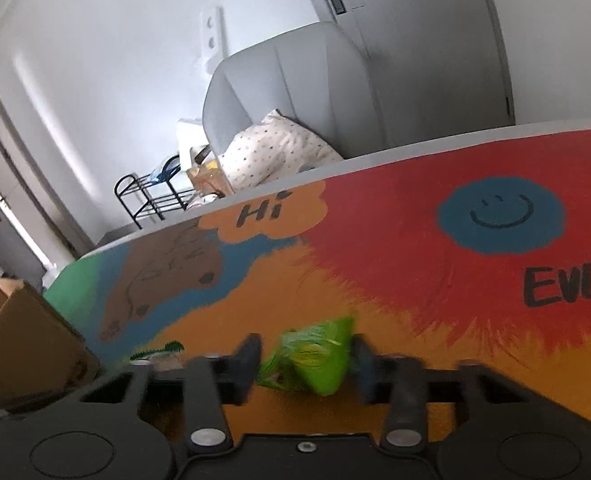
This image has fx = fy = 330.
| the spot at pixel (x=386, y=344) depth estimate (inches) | 6.4 |
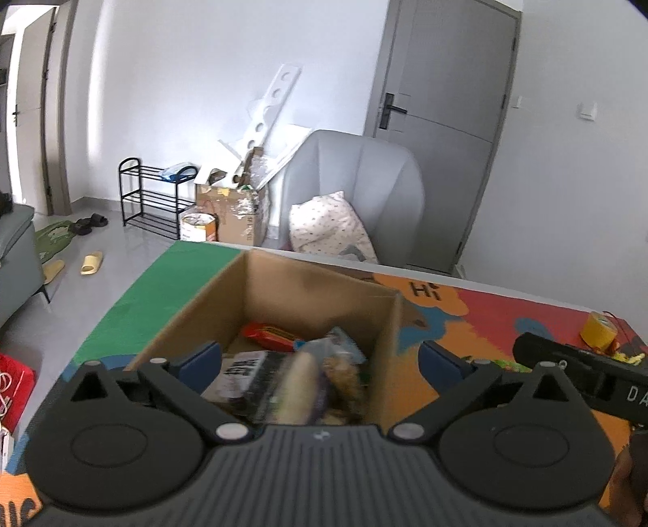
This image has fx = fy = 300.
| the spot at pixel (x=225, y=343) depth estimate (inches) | 11.5 |
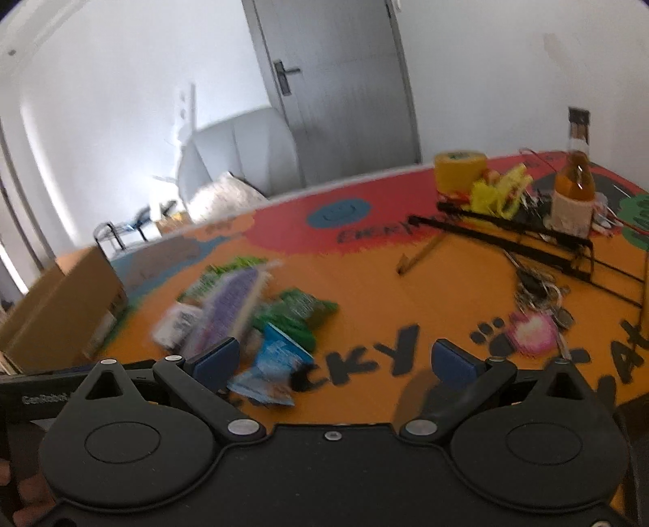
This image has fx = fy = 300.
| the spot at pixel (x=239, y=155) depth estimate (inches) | 40.8 |
